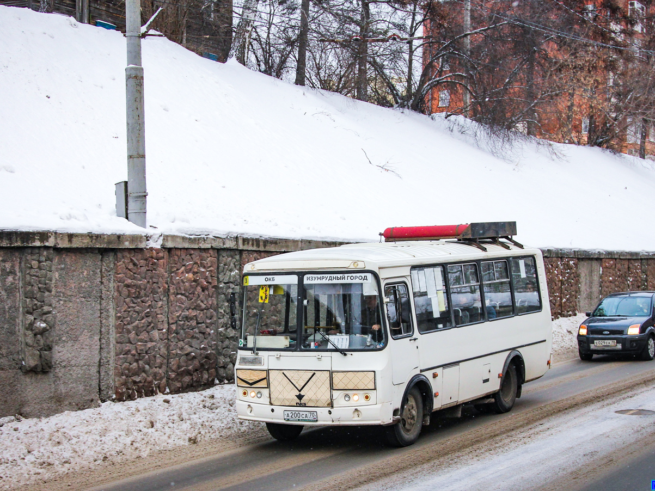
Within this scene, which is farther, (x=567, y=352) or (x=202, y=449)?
(x=567, y=352)

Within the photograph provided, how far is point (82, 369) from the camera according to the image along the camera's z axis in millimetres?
10121

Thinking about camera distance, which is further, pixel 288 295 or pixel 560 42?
pixel 560 42

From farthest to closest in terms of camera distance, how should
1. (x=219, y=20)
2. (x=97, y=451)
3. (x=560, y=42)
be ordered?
(x=560, y=42) → (x=219, y=20) → (x=97, y=451)

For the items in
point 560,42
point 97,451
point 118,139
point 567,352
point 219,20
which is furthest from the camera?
point 560,42

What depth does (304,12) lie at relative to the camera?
2668 cm

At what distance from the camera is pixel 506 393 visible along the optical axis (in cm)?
1127

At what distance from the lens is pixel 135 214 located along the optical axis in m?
11.4

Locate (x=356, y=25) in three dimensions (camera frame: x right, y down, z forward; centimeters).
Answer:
(115, -877, 2855)

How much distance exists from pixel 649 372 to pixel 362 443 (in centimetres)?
770

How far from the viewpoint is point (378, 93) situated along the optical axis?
31795 mm

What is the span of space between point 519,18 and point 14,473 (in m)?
30.8

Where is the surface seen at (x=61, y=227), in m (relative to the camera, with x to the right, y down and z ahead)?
(-3.78, -0.26, 10.19)

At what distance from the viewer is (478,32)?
101 ft

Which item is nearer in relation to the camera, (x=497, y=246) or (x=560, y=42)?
(x=497, y=246)

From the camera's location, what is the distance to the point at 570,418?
10.2 m

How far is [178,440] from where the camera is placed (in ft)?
30.6

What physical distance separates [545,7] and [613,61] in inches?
308

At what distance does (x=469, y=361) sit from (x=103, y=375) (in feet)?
17.4

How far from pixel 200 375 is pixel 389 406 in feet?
14.1

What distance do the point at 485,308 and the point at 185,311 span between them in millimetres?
4781

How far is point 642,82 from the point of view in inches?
1631

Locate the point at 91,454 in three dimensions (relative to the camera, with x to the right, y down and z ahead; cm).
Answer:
(-280, 248, 849)
